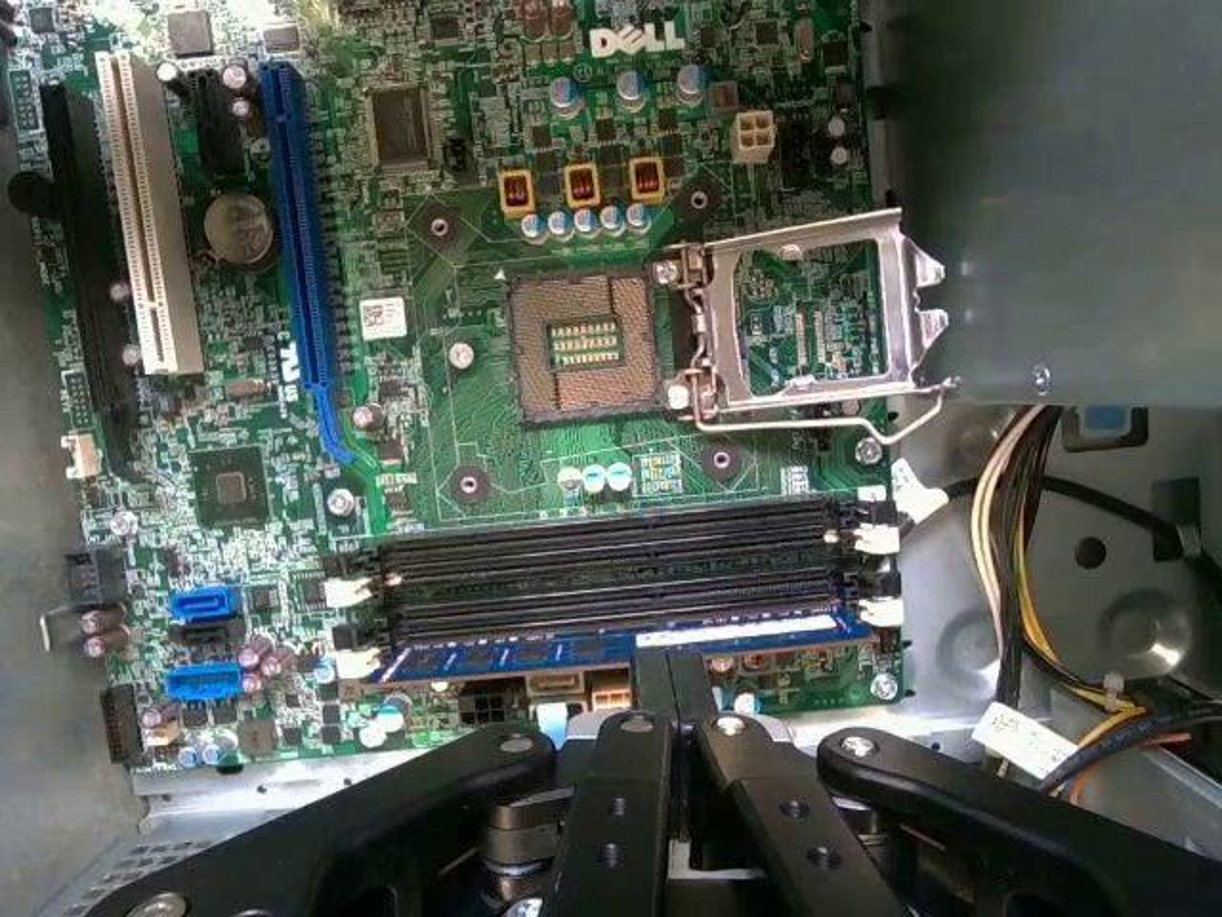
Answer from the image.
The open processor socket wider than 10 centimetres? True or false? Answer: False.
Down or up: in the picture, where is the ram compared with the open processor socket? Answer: Down.
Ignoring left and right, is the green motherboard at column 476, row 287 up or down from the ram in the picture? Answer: Up.
